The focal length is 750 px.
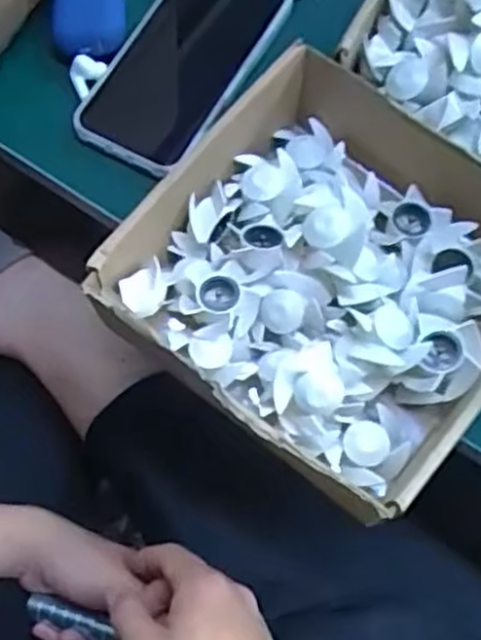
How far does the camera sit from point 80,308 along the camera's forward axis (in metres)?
0.576

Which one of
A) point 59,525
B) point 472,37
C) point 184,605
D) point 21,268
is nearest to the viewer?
point 184,605

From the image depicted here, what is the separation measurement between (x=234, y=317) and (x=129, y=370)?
0.521ft

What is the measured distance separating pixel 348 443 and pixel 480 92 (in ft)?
0.696

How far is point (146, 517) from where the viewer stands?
1.760 feet

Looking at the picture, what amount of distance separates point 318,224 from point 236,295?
0.191 feet

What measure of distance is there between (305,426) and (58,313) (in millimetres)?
263

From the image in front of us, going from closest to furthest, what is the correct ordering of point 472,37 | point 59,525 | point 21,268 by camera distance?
point 472,37 < point 59,525 < point 21,268

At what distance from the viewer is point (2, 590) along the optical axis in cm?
50.7

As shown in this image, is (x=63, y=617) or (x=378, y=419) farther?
(x=63, y=617)

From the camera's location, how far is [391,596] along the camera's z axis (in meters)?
0.433

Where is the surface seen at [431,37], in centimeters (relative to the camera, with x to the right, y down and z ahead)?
(11.0, -16.3, 45.9)

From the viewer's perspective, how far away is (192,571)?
0.411 meters

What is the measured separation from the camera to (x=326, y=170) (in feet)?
1.505

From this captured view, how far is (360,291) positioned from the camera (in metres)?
0.415

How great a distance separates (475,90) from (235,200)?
14.7 cm

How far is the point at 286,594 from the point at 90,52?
0.368 m

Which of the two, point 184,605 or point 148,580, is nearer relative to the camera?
point 184,605

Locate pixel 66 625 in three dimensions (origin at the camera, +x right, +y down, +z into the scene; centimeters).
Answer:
(-11.9, 21.0, 49.1)

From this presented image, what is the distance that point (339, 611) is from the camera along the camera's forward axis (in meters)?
0.434

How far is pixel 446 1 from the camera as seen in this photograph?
1.559 ft

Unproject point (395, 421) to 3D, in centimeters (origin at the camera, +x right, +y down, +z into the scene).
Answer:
(8.4, 5.7, 41.8)
